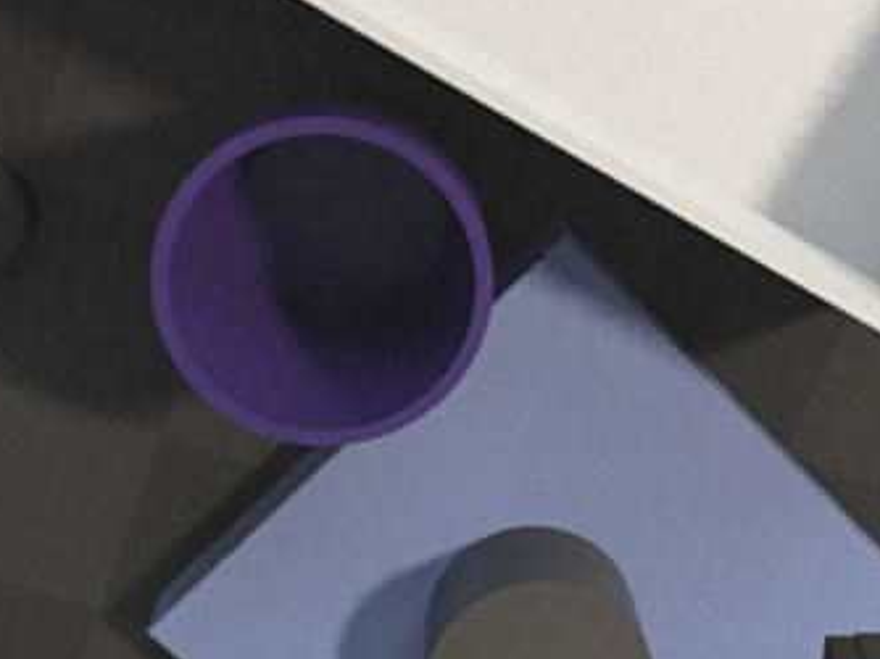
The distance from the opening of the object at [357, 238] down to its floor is 0.065 metres.
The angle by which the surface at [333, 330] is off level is 80 degrees.
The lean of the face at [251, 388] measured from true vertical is 1 degree.
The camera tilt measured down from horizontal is 75 degrees.
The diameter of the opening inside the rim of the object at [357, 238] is 0.056 metres.
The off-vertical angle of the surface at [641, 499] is 90 degrees.
